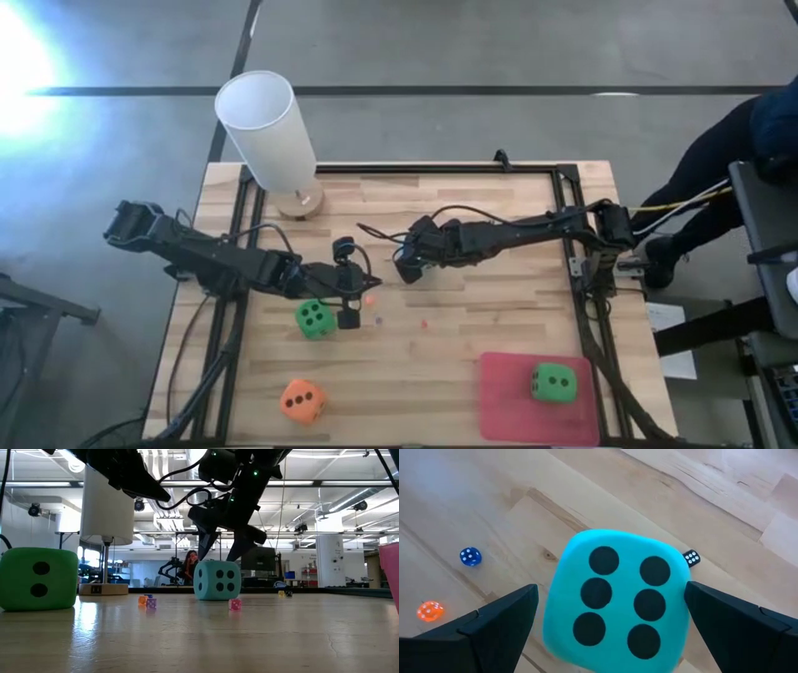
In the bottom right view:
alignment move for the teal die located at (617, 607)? 0.0 centimeters left and 0.5 centimeters down.
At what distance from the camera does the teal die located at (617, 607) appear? 10.7 centimeters.
